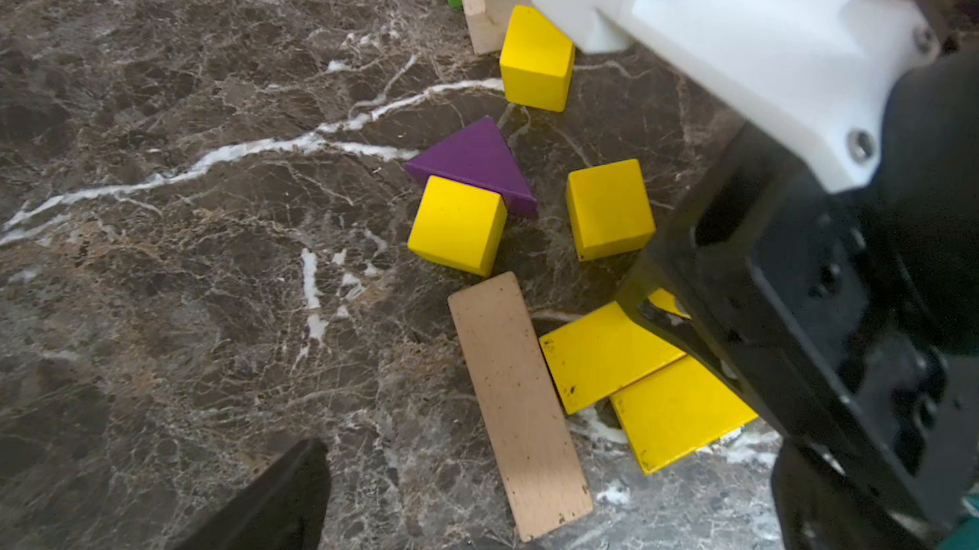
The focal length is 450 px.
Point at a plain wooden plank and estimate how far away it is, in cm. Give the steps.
Pixel: (542, 474)
Edges: (483, 417), (556, 394)
Size in the image = sqrt((556 - 483)**2 + (417 - 394)**2) = 77 px
Real size ~ 2.9 cm
Distance = focal length * real size / size in the image = 450 * 2.9 / 77 = 16.9 cm
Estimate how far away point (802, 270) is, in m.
0.079
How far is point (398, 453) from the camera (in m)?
0.182
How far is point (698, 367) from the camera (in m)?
0.176
